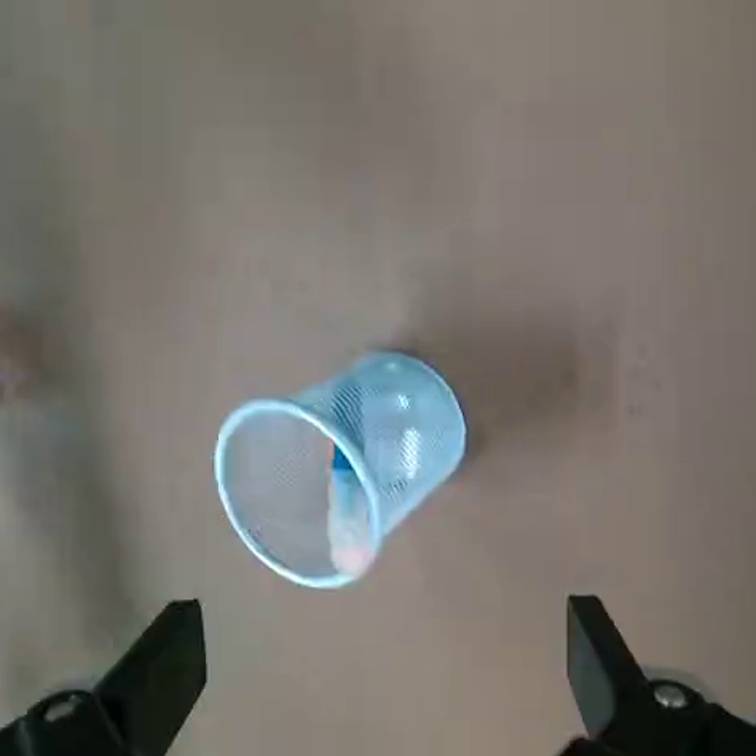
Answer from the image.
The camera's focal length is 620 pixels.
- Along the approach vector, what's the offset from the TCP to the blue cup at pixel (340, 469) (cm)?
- Roughly 10.9 centimeters.
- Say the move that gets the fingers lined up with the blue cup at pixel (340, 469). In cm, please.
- 2.8 centimeters left, then 0.6 centimeters up.
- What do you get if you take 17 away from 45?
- 28
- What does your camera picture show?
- It shows a light blue mesh cup-shaped holder tipped over on a brownish surface, with a slim object inside and my two black gripper fingers at the bottom edge.
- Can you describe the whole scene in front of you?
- A light blue mesh holder lies on its side on a plain brownish surface, with a slim object that is partly blue and partly whitish inside it. Two black gripper fingers reach in from the bottom corners of the view. The picture is a little blurry, and a soft shadow falls beside the holder.
